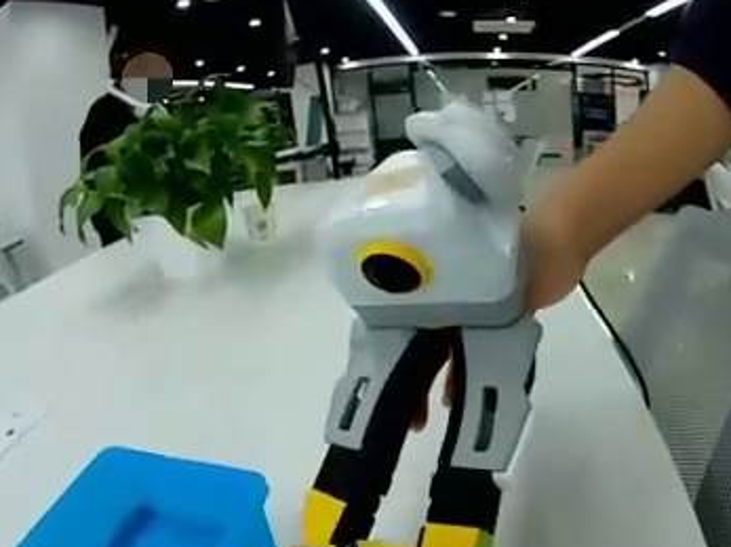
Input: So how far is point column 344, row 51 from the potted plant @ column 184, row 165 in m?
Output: around 5.48 metres
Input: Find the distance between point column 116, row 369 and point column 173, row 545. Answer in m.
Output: around 0.29 metres
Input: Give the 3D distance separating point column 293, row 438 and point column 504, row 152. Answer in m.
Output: around 0.25 metres
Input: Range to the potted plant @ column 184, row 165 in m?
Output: around 0.62 metres
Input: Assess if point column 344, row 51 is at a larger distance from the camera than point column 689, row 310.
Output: yes
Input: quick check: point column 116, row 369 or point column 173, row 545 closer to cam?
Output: point column 173, row 545
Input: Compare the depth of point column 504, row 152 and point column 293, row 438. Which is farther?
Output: point column 293, row 438
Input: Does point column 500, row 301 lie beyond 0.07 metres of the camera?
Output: yes
